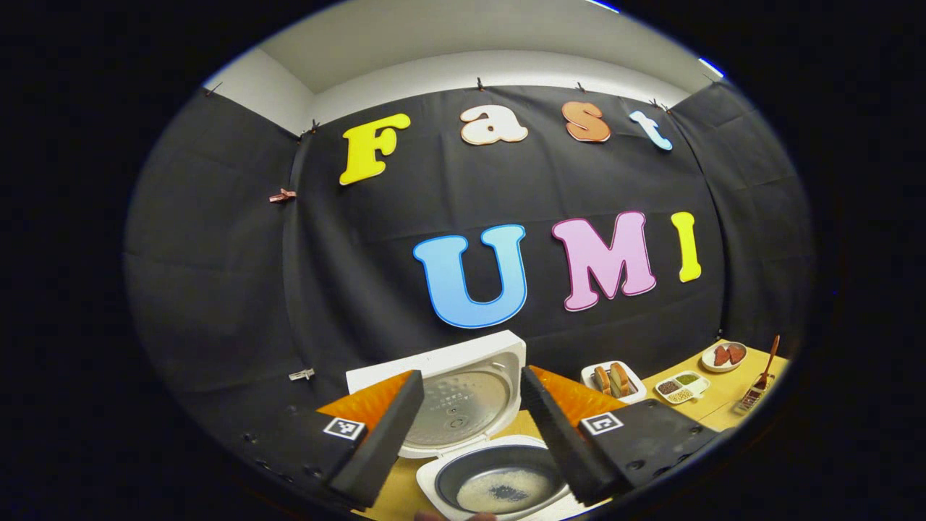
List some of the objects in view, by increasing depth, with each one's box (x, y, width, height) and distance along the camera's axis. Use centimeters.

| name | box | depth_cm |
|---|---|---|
| bread roll | [610, 363, 21, 33] | 36.2 |
| pink letter | [552, 211, 104, 100] | 62.2 |
| blue letter | [413, 224, 114, 105] | 65.8 |
| black curtain | [284, 87, 441, 299] | 66.6 |
| yellow letter | [460, 105, 68, 40] | 67.4 |
| yellow letter | [339, 113, 72, 72] | 70.2 |

